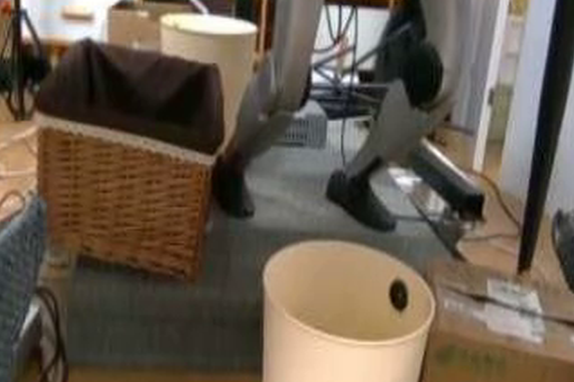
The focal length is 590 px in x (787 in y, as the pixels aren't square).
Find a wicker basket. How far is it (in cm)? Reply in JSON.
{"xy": [127, 197], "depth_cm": 100.9}
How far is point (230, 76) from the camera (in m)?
1.399
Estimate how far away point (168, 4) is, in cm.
227.5
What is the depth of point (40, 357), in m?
1.032
